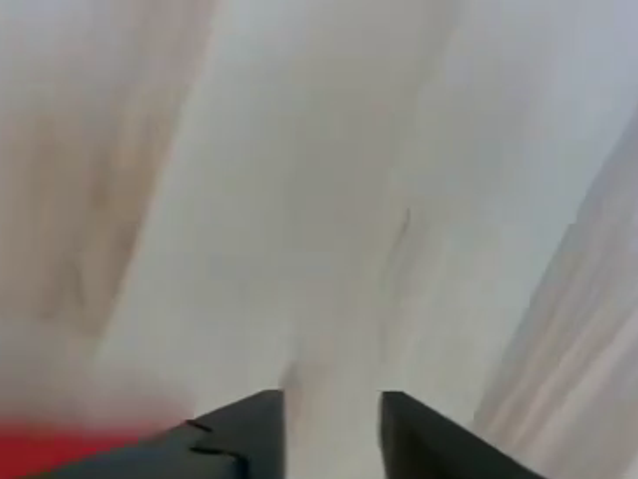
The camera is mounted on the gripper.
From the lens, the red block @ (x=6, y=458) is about 14.1 centimeters away.
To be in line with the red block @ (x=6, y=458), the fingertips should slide 8.0 centimeters left.
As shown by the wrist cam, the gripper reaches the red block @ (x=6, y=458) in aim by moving down.
